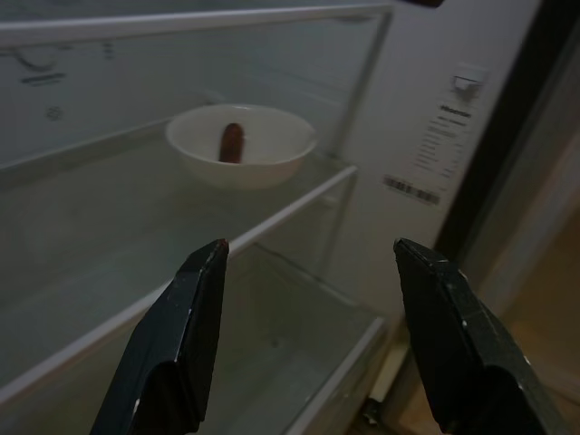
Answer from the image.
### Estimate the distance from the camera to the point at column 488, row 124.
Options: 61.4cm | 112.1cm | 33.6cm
33.6cm

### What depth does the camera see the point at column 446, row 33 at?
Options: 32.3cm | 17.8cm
32.3cm

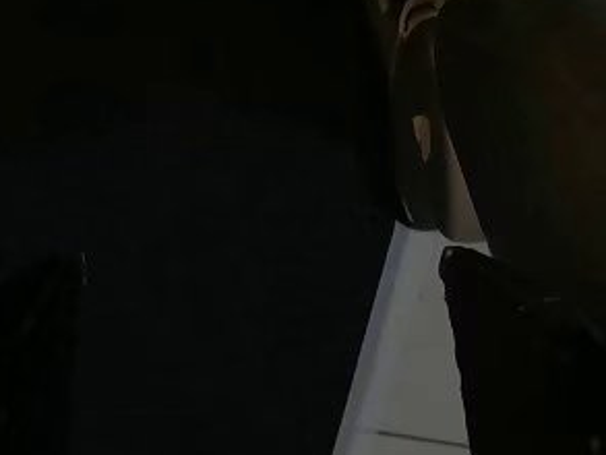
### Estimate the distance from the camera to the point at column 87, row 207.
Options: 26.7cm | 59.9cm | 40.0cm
59.9cm

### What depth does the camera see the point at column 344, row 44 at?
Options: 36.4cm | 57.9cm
57.9cm

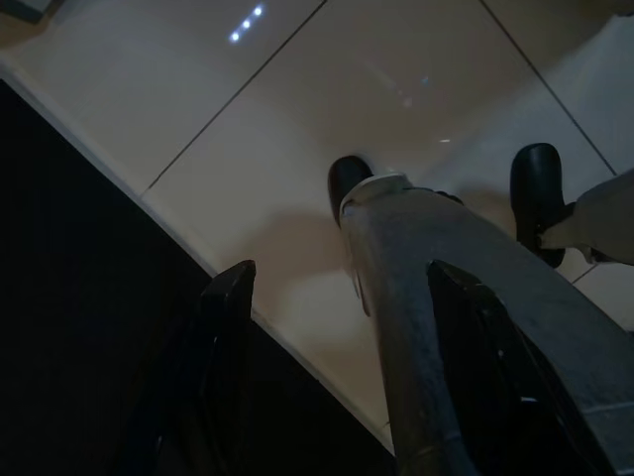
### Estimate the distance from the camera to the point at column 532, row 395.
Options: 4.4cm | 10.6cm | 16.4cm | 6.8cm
6.8cm

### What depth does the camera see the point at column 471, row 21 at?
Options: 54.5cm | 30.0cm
54.5cm

